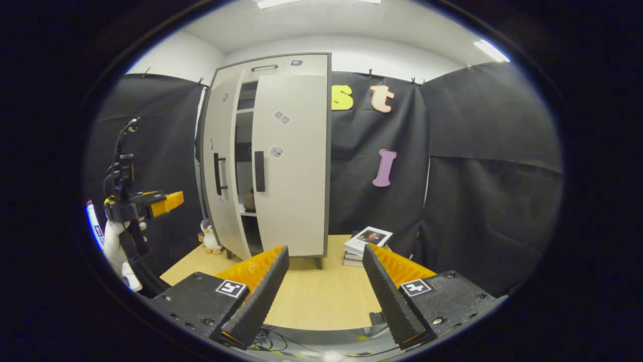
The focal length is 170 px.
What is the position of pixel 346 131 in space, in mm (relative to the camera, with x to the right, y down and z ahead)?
(171, -422, 1054)

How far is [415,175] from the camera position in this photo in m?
1.093

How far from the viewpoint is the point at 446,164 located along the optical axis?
861 mm

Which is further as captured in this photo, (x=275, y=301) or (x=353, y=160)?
(x=353, y=160)

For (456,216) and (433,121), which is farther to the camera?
(433,121)

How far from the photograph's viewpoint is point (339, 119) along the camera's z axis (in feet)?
3.396

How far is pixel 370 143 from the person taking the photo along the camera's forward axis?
3.521 feet

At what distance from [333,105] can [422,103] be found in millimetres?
733

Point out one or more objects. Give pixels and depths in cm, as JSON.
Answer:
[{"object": "shoe cabinet", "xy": [291, 166], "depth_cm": 50.6}, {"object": "wooden table", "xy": [316, 296], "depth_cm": 47.1}, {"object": "toy penguin", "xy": [209, 236], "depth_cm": 62.6}]

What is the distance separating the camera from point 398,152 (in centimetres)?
107.1

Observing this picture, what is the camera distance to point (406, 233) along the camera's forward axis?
120.8cm

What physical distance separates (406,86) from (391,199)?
1.074 meters

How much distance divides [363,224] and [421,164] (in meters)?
0.707

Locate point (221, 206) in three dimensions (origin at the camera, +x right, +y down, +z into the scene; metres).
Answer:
(-0.352, 0.085, 0.476)

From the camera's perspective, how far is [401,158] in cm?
107.8

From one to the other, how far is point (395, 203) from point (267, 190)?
3.292 feet

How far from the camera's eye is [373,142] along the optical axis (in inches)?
42.05
